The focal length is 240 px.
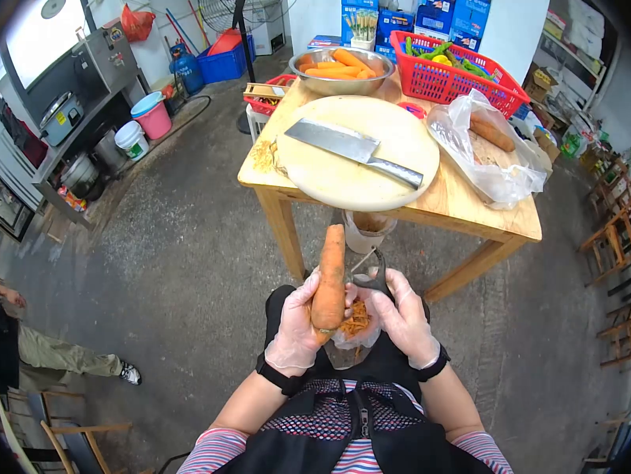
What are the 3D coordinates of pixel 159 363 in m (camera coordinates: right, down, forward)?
(-0.737, 0.587, 0.852)

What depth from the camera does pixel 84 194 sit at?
3.526 ft

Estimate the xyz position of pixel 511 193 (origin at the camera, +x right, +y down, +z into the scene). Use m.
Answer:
(0.427, -0.098, 0.395)

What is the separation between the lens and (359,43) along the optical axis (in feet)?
2.214

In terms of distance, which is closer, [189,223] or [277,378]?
[277,378]

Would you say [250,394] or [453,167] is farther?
[453,167]

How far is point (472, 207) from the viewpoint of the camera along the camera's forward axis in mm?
458

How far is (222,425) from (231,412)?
0.098 feet

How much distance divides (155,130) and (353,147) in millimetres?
1858

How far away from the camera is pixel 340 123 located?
52.8 centimetres

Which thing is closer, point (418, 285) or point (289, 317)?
point (289, 317)

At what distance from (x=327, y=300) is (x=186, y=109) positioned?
7.534 ft

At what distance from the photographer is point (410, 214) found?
0.546 metres

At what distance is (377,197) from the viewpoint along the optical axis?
439mm

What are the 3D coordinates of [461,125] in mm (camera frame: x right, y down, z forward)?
(340, -263, 449)

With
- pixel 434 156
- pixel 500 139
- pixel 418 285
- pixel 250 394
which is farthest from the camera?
pixel 418 285

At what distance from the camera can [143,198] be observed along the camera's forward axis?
1.309 metres

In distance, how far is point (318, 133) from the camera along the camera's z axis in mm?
512

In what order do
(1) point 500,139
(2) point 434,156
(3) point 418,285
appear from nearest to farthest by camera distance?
(2) point 434,156 → (1) point 500,139 → (3) point 418,285

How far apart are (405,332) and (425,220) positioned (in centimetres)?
33.5

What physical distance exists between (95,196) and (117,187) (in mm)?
233

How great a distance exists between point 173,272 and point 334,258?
112.1cm

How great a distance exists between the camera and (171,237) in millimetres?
1233
